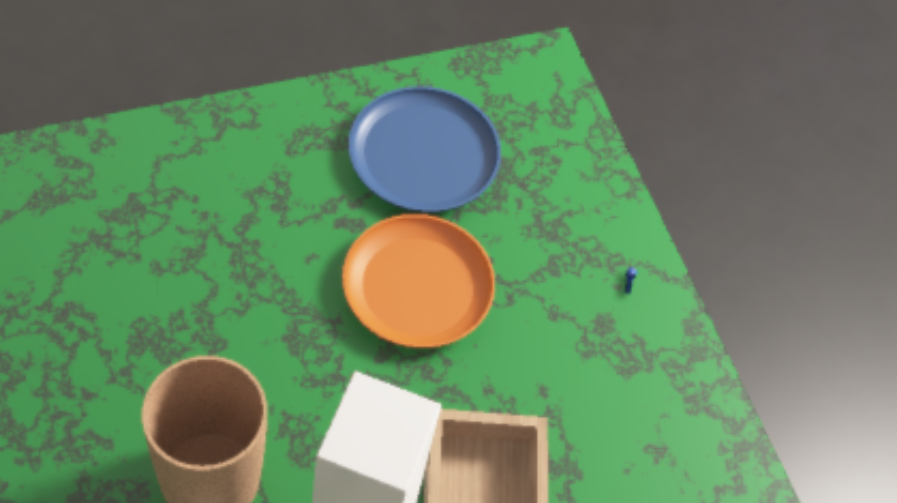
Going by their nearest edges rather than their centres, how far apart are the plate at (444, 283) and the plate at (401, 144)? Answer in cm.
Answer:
0.7
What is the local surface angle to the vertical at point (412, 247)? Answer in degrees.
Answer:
88
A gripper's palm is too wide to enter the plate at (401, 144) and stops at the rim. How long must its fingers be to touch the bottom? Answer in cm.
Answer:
1.0
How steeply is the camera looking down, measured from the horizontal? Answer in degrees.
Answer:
58
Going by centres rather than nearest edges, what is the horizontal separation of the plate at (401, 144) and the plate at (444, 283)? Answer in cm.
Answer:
14.4
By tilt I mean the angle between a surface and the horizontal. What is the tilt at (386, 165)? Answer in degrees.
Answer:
0
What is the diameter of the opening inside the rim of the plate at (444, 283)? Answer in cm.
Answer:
12.8
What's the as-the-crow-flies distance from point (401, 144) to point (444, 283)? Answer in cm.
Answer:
15.3
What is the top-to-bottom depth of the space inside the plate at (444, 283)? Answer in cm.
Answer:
1.2
